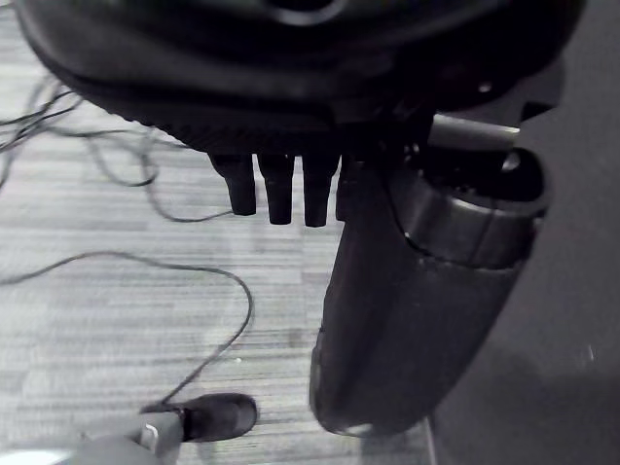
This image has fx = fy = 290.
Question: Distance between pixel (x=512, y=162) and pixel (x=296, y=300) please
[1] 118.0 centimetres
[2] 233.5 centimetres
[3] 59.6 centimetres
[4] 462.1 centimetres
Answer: [3]

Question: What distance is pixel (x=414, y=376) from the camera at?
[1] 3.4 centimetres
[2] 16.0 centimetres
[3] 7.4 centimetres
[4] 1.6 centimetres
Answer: [3]

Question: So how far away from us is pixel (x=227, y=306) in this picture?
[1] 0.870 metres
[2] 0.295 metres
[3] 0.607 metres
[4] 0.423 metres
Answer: [3]

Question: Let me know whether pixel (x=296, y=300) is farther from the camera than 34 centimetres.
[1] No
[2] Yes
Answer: [2]

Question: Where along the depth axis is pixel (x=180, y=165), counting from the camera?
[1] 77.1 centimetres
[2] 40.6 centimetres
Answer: [1]

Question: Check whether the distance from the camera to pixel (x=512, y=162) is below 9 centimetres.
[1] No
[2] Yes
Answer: [2]

